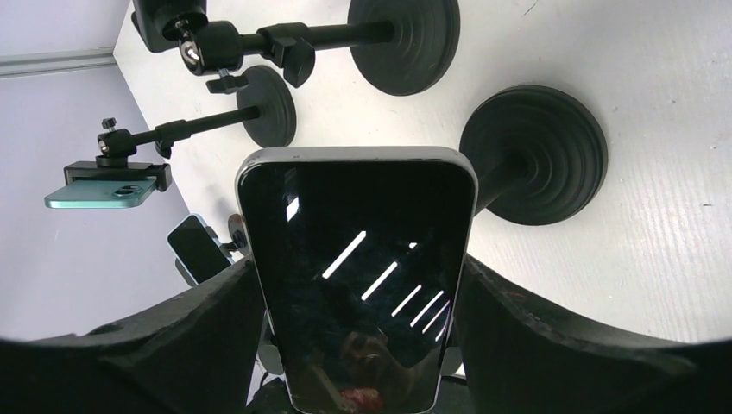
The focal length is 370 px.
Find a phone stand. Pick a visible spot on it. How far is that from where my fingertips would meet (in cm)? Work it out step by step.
Where the fingertips would meet: pixel (362, 254), depth ≈ 14.9 cm
Phone stand: pixel (532, 142), depth ≈ 27.9 cm
Forward = object depth - fingertip depth = 27.9 - 14.9 = 13.0 cm
Right of the fingertips ≈ 12.6 cm
Down from the fingertips ≈ -6.8 cm
Distance = √(forward² + right² + down²) = √(13.0² + 12.6² + (-6.8)²) = 19.3 cm
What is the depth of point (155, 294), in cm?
85.1
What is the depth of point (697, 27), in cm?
21.2
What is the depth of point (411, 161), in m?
0.10
